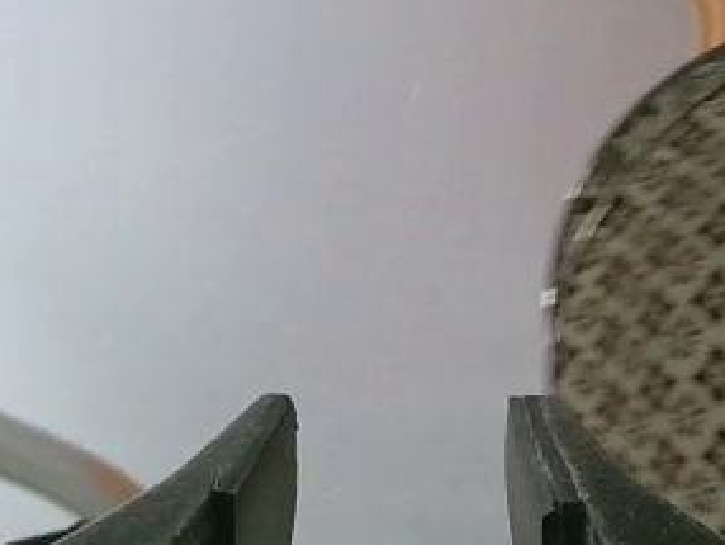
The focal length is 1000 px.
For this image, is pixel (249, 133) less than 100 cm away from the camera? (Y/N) Y
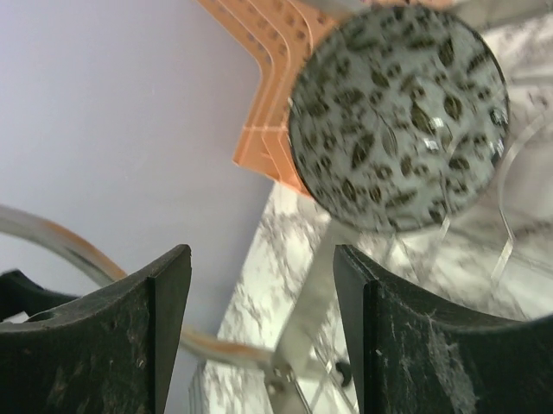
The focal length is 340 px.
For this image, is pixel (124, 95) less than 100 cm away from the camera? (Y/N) Y
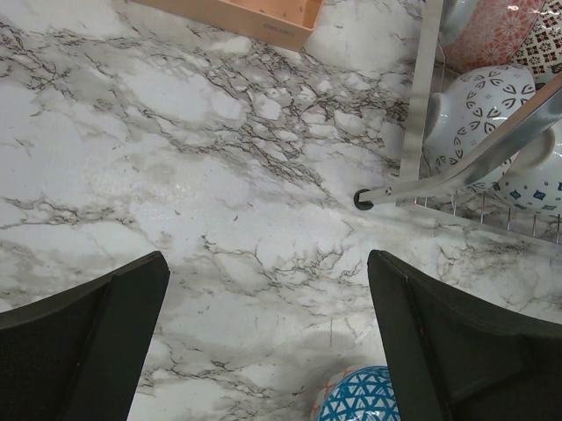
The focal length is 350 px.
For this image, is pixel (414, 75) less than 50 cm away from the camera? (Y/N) Y
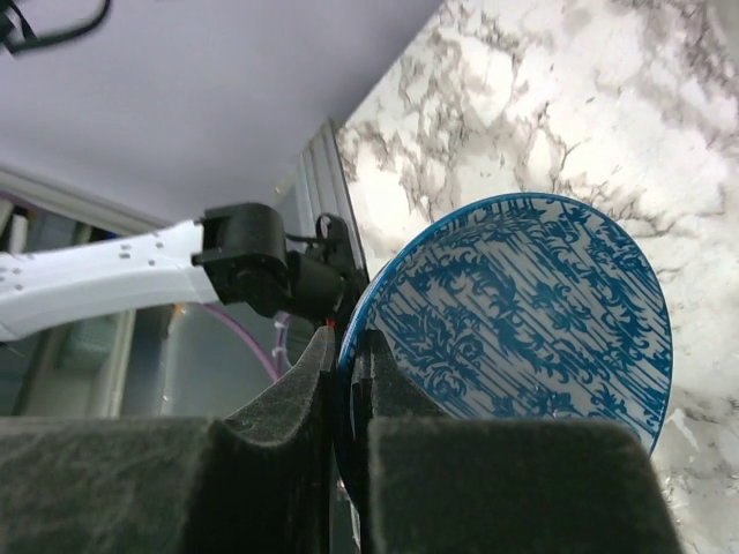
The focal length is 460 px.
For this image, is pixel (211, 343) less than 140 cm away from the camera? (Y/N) Y
